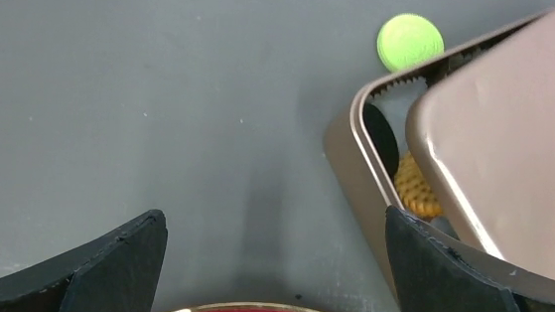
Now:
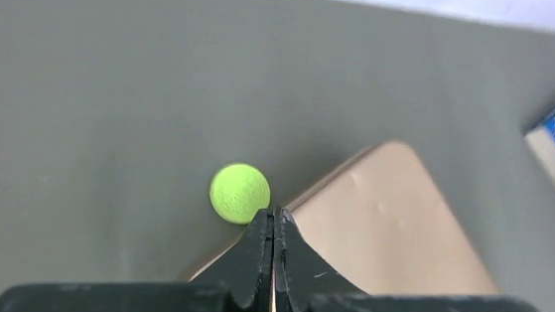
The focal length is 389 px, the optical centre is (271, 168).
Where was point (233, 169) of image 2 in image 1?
[403, 19]
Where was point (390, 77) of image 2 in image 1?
out of view
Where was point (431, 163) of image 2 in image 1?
out of view
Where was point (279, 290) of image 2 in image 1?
on the gripper
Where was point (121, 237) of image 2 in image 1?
[281, 60]
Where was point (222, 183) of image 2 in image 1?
[392, 31]
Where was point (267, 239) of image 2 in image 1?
on the gripper
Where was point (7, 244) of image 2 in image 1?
[181, 41]
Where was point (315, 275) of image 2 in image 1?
on the gripper
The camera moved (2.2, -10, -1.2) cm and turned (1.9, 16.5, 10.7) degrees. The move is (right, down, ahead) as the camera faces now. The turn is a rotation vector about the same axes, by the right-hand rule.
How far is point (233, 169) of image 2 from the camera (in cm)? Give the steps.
In image 1: (403, 19)
Lens distortion: small
Without the rotation = (403, 19) rotated by (-1.9, -16.5, -10.7) degrees = (259, 29)
Shift in y = 29 - 169 = -140 px
Pixels from centre = 29 - 168 = -139 px
Depth = (focal length * move down - pixels from centre * move ahead) / shift = (389 * (-10) - (-139) * (-1.2)) / (-140) = (-3890 - 166.8) / (-140) = -4056.8 / (-140) = 29.0 cm
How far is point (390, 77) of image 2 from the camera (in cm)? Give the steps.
In image 1: out of view, so can't triangulate
Depth by eye ~ 37.2 cm
